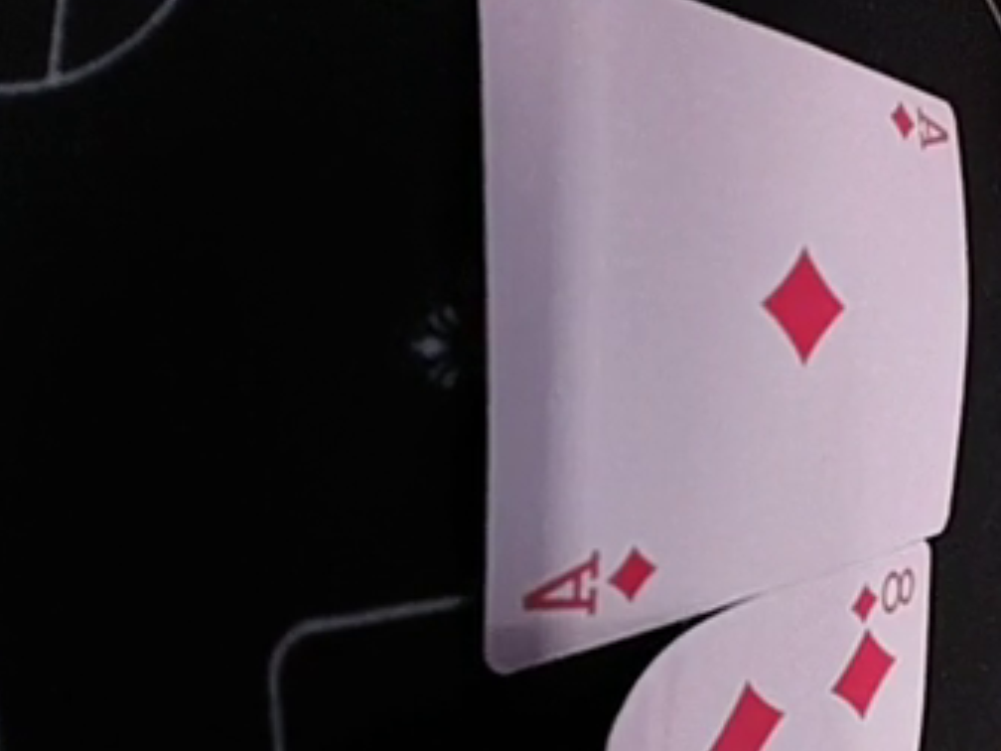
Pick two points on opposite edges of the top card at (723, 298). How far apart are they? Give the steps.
Physical size ~ 6.0 cm
Edge pixels: (720, 13), (728, 600)
Size in the image = sqrt((728 - 720)**2 + (600 - 13)**2) = 587 px
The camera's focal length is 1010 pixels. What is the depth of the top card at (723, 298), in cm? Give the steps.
Depth = focal length * physical size / size in the image = 1010 * 6.0 / 587 = 10.3 cm
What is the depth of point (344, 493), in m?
0.072
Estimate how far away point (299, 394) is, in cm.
6.9
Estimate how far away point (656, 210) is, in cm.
9.1
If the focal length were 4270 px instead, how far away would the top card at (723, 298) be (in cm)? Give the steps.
Depth = focal length * physical size / size in the image = 4270 * 6.0 / 587 = 43.6 cm
